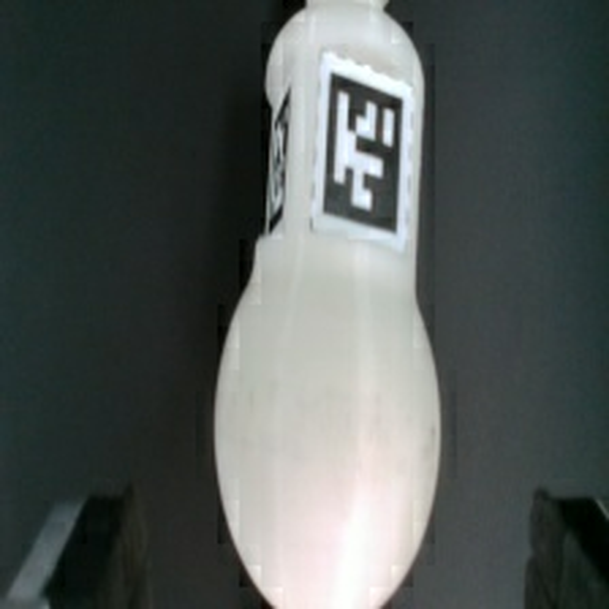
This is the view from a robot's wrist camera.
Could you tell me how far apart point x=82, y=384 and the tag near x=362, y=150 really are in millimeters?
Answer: Roughly 105 mm.
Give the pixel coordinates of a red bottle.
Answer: This photo doesn't show any red bottle.
